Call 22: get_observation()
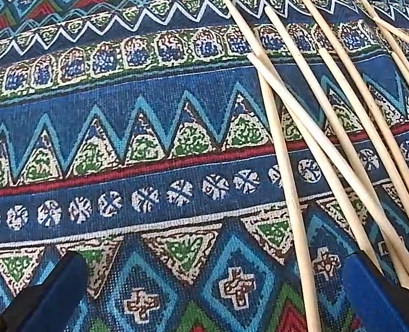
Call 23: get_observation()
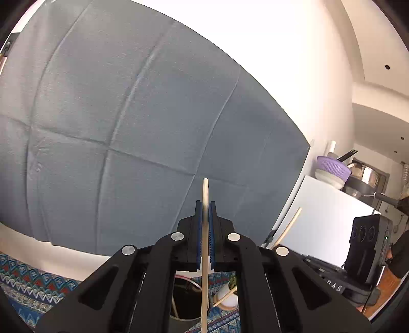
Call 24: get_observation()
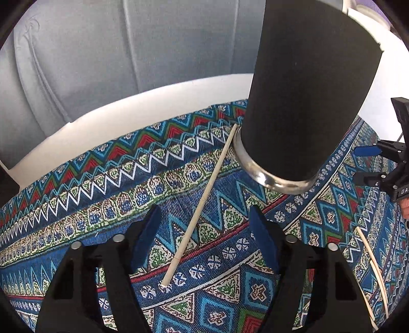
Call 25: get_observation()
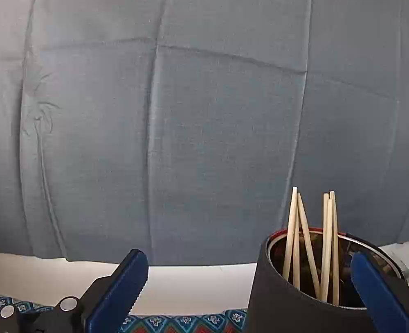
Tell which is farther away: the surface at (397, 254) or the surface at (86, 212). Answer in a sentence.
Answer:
The surface at (397, 254) is the more distant one.
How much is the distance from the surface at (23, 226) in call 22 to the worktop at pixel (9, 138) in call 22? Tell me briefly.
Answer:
~4.9 centimeters
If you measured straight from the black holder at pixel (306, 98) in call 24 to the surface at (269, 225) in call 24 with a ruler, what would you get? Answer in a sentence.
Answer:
They're about 8.5 centimeters apart.
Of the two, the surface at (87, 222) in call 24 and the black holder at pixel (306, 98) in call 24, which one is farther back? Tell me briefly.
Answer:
The surface at (87, 222) in call 24, I'd say.
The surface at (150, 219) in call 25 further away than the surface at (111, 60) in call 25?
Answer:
Yes
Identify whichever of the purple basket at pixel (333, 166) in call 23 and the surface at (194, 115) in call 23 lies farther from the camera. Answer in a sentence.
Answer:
The purple basket at pixel (333, 166) in call 23 is the farther one.
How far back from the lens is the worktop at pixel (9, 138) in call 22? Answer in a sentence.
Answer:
The camera is 14.1 centimeters from the worktop at pixel (9, 138) in call 22.
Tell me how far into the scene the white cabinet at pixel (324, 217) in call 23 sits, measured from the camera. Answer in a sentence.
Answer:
The depth is 59.1 centimeters.
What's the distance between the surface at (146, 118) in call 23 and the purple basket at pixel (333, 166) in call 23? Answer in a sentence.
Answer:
I get 82.2 centimeters.
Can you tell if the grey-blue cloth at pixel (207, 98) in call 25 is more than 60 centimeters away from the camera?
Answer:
No
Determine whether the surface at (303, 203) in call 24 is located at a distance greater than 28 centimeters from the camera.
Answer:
No
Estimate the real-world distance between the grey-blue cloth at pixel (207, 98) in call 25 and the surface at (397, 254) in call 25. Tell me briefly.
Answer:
54.4 centimeters
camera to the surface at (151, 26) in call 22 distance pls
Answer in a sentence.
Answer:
I'd say 17.2 centimeters.
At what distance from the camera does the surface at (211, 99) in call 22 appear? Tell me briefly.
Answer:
15.1 centimeters or so.
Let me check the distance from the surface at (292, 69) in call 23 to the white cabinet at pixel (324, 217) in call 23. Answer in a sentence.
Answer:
The distance is about 69.2 centimeters.
